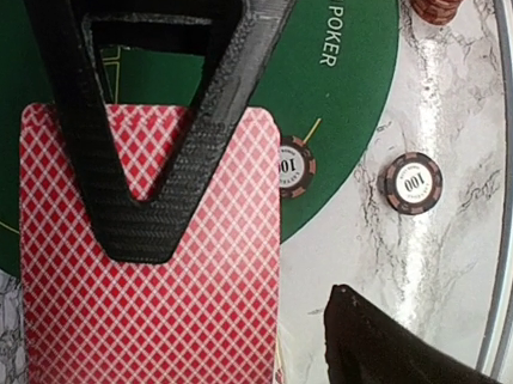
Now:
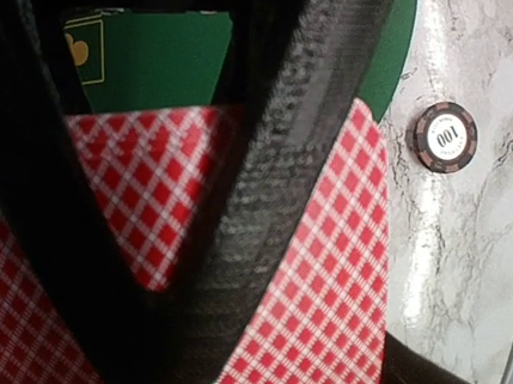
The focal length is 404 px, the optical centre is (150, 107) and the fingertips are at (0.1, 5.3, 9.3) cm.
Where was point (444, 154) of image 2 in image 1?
[410, 198]
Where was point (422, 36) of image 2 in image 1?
[398, 94]
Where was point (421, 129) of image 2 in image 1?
[391, 175]
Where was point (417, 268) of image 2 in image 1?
[383, 298]
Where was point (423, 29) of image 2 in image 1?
[399, 88]
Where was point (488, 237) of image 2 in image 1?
[450, 274]
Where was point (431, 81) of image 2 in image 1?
[403, 134]
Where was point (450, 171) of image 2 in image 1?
[415, 213]
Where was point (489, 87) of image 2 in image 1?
[457, 141]
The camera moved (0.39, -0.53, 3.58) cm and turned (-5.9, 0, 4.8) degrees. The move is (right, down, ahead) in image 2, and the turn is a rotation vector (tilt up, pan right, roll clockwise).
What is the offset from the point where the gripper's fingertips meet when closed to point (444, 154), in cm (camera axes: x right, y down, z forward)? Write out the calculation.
Match in image 1: (410, 198)
Lens distortion: too large to triangulate
Estimated depth: about 18.2 cm
Right of the camera: about 16.2 cm
Down from the camera: about 2.6 cm
Offset = (right, down, depth) - fingertips = (16.2, 2.6, 18.2) - (0.1, 5.3, 9.3) = (16.1, -2.7, 8.9) cm
Between the fingers? no
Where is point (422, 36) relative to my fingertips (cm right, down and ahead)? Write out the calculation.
Match in image 1: (398, 94)
Lens distortion: too large to triangulate
Estimated depth: about 20.1 cm
Right of the camera: about 16.2 cm
Down from the camera: about -4.2 cm
Offset = (right, down, depth) - fingertips = (16.2, -4.2, 20.1) - (0.1, 5.3, 9.3) = (16.1, -9.5, 10.8) cm
Between the fingers? no
